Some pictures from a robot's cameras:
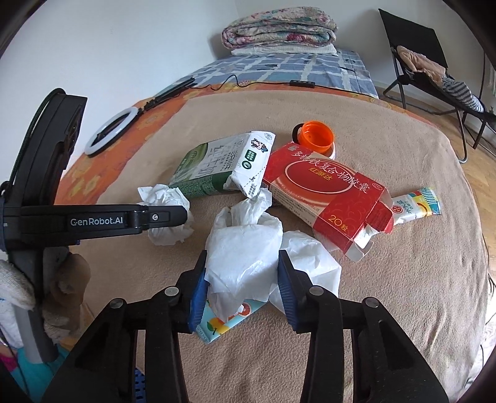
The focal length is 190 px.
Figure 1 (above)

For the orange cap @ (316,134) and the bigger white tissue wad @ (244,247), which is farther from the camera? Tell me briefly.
My answer is the orange cap.
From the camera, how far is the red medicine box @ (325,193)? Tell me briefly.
16.8 cm or so.
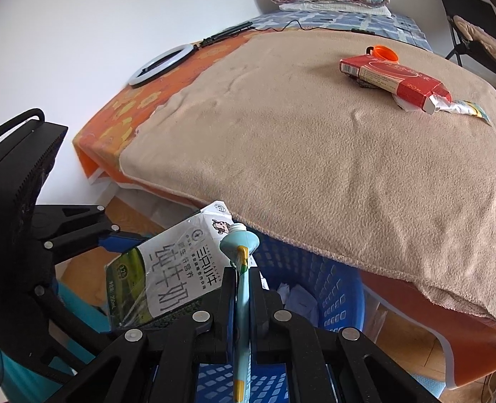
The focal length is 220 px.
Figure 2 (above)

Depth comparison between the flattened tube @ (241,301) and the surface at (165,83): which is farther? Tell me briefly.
That would be the surface at (165,83).
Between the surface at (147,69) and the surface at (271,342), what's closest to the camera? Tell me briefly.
The surface at (271,342) is closest.
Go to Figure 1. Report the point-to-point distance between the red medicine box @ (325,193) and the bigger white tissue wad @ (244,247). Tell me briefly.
Somewhere around 10.1 cm.
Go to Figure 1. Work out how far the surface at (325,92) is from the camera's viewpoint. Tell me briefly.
It's roughly 38.4 cm from the lens.
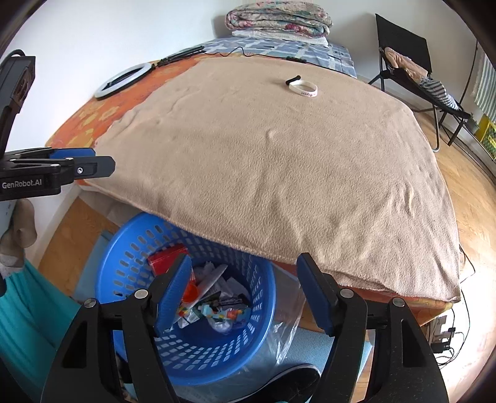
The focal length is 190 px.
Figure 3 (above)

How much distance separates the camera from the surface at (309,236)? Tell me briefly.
17.3 cm, roughly.
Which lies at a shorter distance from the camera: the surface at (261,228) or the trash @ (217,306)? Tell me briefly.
the surface at (261,228)
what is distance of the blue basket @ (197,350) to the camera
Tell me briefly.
Roughly 27.5 cm.
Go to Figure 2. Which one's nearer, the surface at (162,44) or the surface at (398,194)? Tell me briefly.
The surface at (398,194) is closer.
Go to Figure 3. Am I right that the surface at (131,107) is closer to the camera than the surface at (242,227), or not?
nope
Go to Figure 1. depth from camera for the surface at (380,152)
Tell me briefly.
Somewhere near 22.5 cm.
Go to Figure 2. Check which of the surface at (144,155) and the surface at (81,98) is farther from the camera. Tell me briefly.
The surface at (81,98) is farther.
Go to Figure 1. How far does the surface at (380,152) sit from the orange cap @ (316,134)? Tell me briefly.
It comes to 10.8 cm.
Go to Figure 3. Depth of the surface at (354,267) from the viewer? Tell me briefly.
The depth is 15.6 cm.
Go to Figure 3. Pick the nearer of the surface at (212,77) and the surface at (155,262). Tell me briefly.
The surface at (155,262) is nearer the lens.
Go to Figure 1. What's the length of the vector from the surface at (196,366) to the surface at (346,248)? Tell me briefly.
~17.0 cm
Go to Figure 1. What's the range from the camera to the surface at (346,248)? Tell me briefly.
Depth: 14.0 cm.
